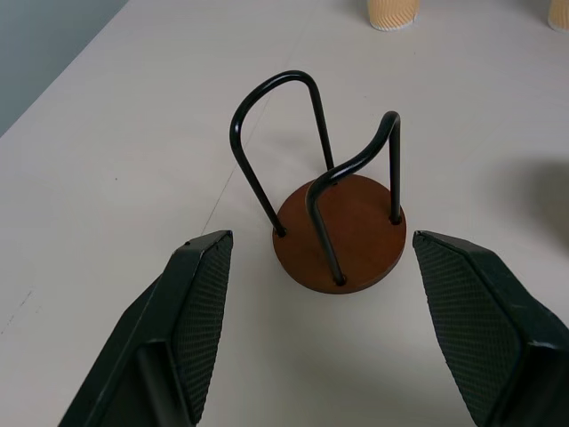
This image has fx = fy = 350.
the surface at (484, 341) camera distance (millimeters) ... 68
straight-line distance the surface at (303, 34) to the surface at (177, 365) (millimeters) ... 463
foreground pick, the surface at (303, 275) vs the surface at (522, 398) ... surface at (522, 398)
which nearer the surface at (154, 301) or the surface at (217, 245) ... surface at (154, 301)
